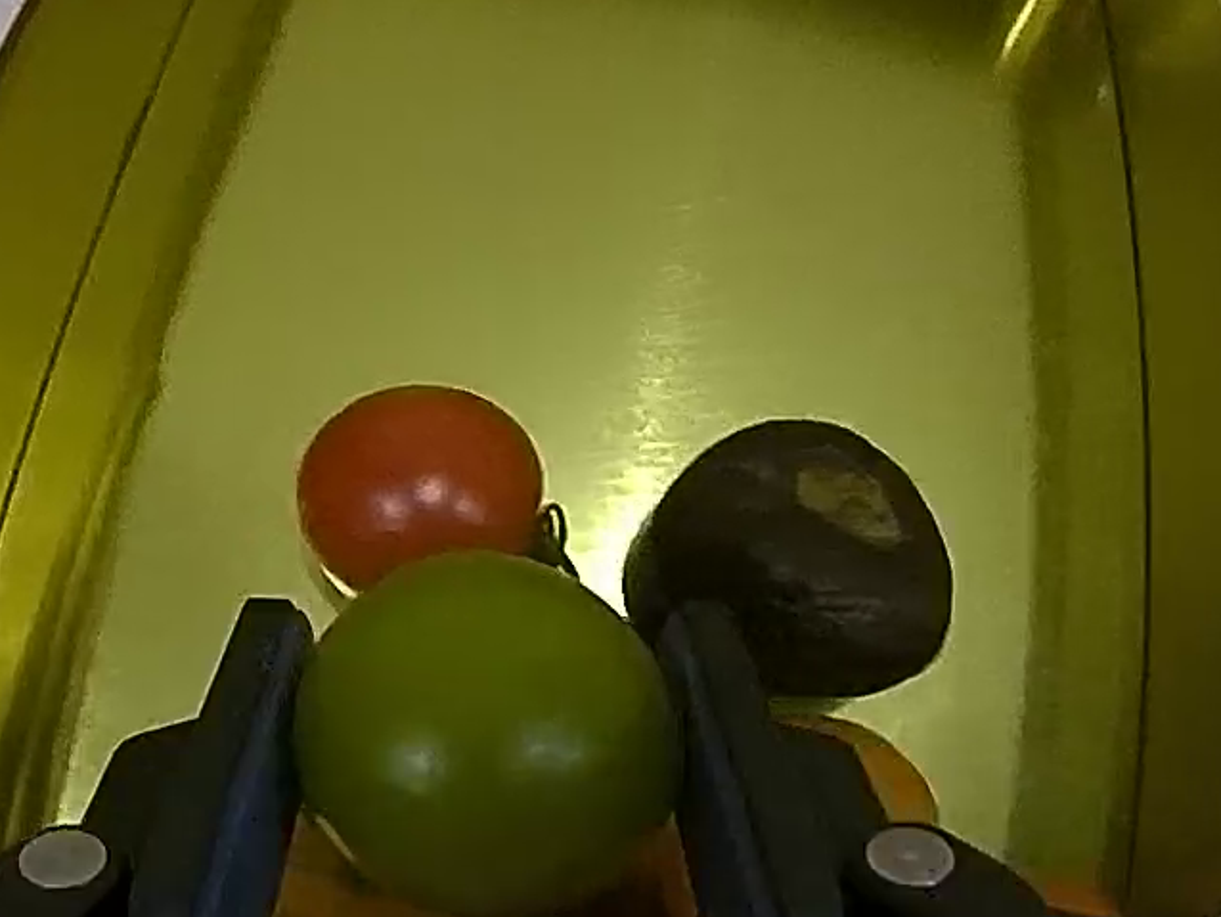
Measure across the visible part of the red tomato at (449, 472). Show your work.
Physical span ≈ 3.1 cm
Edge pixels: (297, 509), (536, 452)
Span in the image = sqrt((536 - 297)^2 + (509 - 452)^2) = 246 px
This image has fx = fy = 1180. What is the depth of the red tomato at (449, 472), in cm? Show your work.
Depth = focal length * physical span / span in the image = 1180 * 3.1 / 246 = 14.9 cm
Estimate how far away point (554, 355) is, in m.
0.178
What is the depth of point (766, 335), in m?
0.180
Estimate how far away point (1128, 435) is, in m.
0.174
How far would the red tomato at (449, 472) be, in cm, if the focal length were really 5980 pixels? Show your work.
Depth = focal length * physical span / span in the image = 5980 * 3.1 / 246 = 75.4 cm
